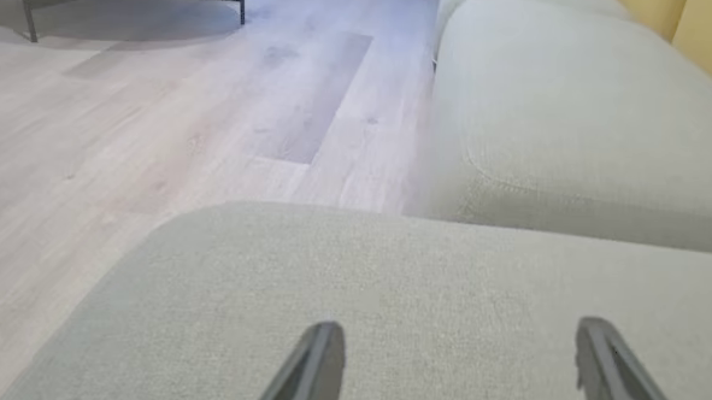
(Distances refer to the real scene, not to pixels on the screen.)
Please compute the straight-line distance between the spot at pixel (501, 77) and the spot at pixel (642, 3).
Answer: 0.99 metres.
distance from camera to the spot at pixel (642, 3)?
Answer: 1.58 metres.
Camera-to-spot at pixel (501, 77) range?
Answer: 0.87 metres.
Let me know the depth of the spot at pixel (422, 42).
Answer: 2.06 metres.
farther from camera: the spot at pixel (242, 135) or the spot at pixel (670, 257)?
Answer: The spot at pixel (242, 135).
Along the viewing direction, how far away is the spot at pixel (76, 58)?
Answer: 1.67 metres.
